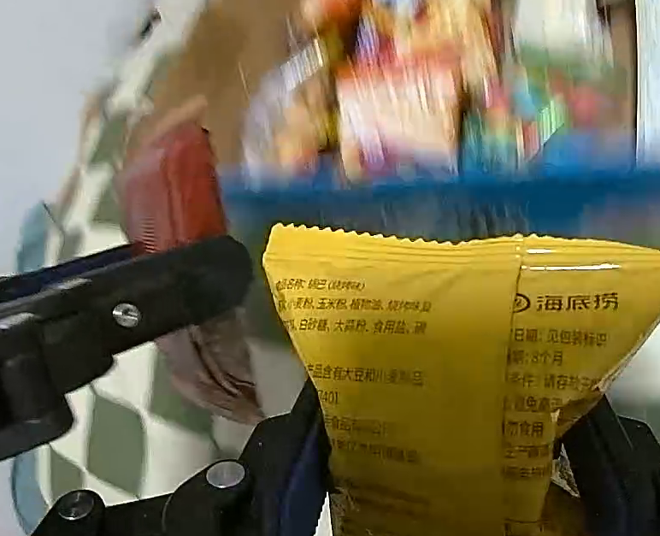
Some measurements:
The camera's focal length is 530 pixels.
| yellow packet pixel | x=455, y=391 |
